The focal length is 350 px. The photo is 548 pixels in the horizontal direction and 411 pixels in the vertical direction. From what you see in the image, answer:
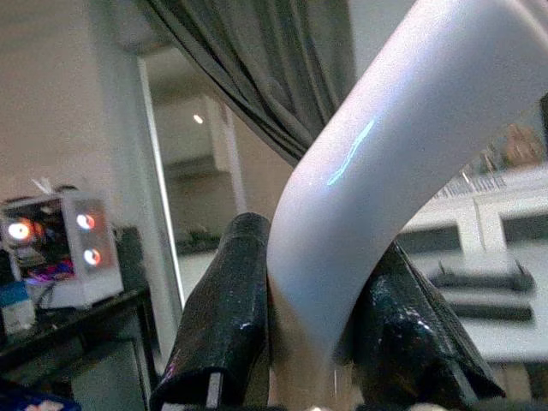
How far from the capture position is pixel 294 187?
0.064 metres

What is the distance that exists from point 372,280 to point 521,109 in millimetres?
41

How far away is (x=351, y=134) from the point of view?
0.192 ft

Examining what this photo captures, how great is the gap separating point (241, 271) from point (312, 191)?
0.061 feet

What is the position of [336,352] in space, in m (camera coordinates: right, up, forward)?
(0.012, -0.029, 0.067)

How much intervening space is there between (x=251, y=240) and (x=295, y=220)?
0.013 metres

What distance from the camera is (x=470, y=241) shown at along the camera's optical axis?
0.970 meters

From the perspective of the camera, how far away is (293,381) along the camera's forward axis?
0.229 ft

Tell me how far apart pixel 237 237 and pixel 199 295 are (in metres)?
0.016

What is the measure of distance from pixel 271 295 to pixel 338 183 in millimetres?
24

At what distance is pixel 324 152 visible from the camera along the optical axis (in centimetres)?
6.1

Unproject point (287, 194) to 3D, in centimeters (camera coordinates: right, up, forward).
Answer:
(0.2, 0.1, 6.5)

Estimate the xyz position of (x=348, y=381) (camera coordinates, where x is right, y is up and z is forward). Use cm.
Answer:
(1.5, -3.8, 7.2)

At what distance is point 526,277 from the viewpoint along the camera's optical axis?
0.715m

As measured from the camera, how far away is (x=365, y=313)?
62 millimetres

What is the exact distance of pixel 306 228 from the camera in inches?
2.35

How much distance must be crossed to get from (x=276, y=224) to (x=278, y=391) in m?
0.035

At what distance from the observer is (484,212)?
0.961 meters
